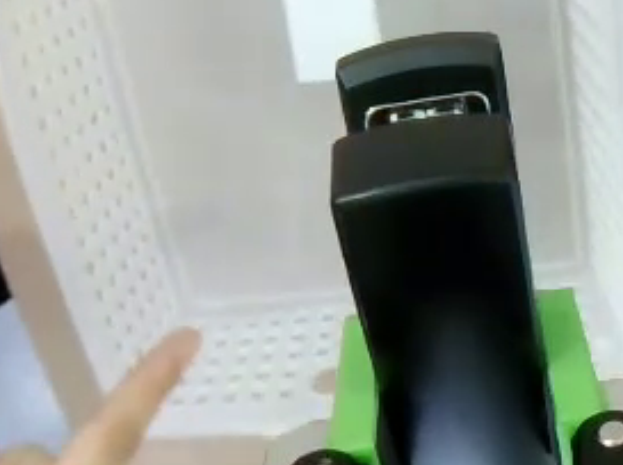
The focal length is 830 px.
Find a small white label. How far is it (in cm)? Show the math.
Location: (332, 10)
Opposite edges: (288, 23), (376, 9)
Size in the image = √((376 − 288)² + (23 − 9)²) = 89 px
Actual size ≈ 3.3 cm
Depth = focal length × actual size ÷ size in the image = 830 × 3.3 ÷ 89 = 30.8 cm
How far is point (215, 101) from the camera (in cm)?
31.4
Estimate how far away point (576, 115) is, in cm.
30.5
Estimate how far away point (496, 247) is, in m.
0.118
